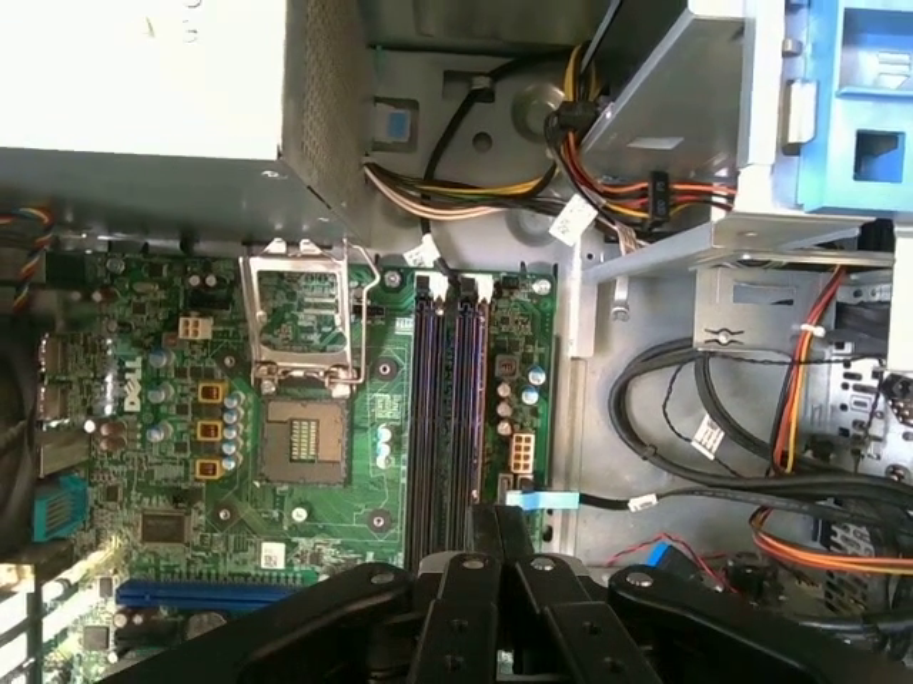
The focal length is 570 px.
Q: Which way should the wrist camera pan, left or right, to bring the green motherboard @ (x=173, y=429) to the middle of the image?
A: left
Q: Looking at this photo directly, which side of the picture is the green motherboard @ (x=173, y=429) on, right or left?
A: left
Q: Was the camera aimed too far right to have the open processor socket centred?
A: yes
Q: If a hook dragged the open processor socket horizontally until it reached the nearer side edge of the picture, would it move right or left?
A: left
